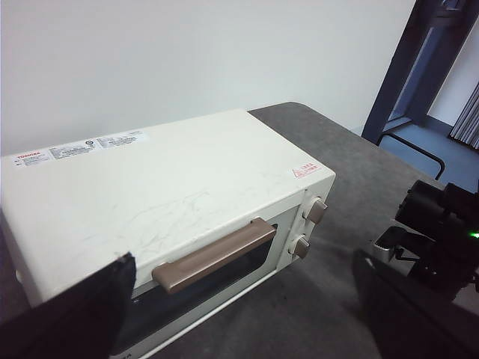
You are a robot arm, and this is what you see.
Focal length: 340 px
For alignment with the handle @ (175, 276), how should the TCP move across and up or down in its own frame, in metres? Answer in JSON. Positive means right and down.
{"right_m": -0.062, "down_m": 0.113}
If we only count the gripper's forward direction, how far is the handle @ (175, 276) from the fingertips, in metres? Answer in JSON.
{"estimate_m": 0.145}
